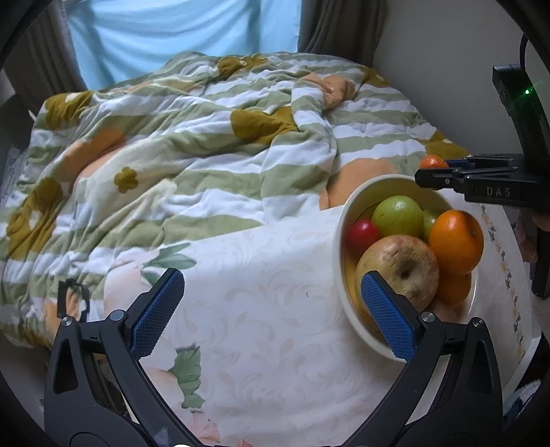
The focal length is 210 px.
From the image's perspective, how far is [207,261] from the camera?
19.5 cm

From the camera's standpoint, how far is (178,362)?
0.141 m

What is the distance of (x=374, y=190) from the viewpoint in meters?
0.208

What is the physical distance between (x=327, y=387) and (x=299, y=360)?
0.040 m

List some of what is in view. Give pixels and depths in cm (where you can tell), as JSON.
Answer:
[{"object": "mandarin", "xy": [433, 161], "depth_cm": 16.4}, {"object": "wall", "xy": [447, 51]}, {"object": "brownish apple", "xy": [398, 271], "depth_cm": 12.6}, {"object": "rumpled green-striped quilt", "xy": [206, 154], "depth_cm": 49.9}, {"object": "cream bowl", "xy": [343, 213], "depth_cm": 18.2}]

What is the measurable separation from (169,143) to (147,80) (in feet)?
1.765

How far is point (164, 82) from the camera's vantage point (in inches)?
23.10

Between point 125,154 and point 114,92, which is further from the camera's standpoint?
point 114,92

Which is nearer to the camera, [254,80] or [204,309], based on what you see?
[204,309]

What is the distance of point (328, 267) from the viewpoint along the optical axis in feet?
0.638

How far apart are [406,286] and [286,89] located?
69.0cm

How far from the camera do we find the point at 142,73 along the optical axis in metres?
0.859

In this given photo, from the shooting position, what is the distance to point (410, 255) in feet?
0.419

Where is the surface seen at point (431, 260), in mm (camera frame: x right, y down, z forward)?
(120, 38, 125)

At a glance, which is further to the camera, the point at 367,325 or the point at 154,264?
the point at 154,264

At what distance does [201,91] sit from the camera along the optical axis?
662 millimetres

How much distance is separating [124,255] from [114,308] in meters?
0.267

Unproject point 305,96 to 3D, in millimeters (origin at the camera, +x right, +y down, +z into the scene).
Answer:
(93, -335, 553)
